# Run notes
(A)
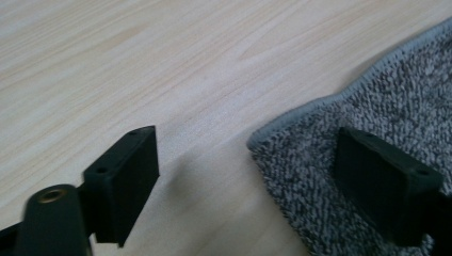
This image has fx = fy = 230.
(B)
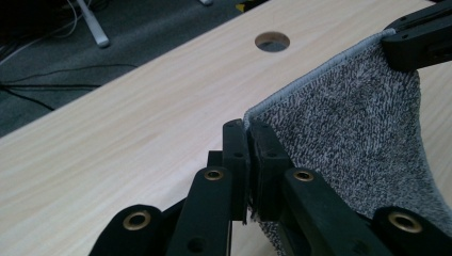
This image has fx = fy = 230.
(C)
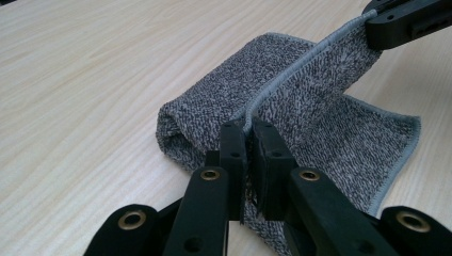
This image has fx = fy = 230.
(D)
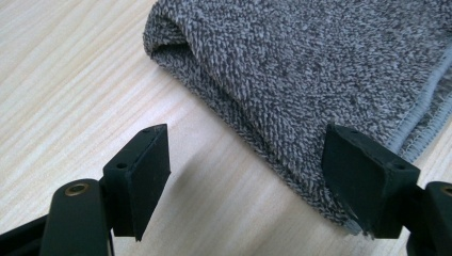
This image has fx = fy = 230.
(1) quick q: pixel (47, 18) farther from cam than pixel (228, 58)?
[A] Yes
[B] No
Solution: A
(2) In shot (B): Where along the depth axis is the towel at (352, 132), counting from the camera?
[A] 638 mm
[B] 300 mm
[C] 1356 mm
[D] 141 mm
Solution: D
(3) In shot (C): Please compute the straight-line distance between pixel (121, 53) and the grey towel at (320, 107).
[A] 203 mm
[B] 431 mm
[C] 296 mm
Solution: A
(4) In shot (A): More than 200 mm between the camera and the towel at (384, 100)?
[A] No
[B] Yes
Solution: A
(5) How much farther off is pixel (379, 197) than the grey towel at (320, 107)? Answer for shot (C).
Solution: 22 mm.
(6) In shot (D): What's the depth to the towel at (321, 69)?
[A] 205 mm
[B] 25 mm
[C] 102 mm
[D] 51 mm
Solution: C
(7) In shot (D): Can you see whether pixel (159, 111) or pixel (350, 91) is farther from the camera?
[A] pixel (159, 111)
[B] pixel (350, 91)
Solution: A
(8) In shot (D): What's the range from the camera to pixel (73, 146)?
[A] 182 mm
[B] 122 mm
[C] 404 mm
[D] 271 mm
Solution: B
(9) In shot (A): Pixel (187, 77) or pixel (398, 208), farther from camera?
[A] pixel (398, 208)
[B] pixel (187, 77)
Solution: B
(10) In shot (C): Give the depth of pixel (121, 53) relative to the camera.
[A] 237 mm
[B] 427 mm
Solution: A
